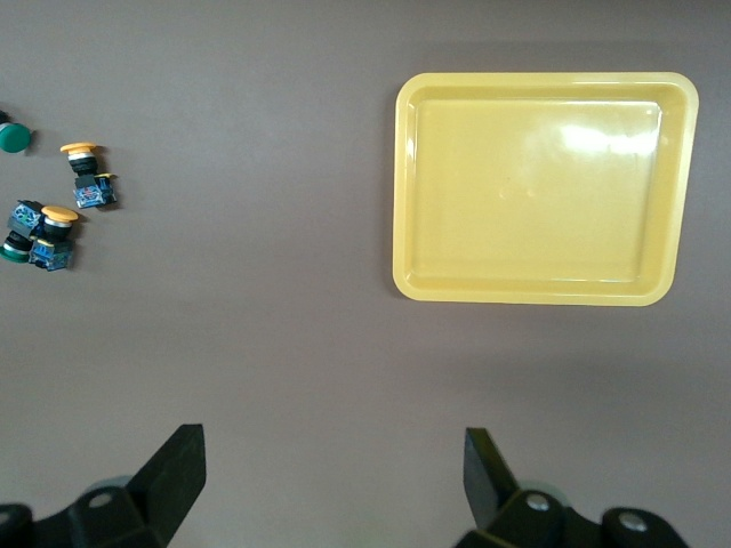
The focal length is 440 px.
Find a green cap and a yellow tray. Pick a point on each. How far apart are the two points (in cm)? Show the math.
Green cap: pixel (14, 136), depth ~ 54.7 cm
Yellow tray: pixel (541, 183), depth ~ 53.5 cm
Difference in the image plane ~ 65.6 cm
Depth difference = 54.7 - 53.5 = 1.2 cm
Straight-line distance = sqrt(difference in the image plane**2 + depth difference**2) = sqrt(65.6**2 + 1.2**2) = 65.6 cm
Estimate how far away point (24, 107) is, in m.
0.565
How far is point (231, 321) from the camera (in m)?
0.598
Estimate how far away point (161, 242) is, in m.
0.585
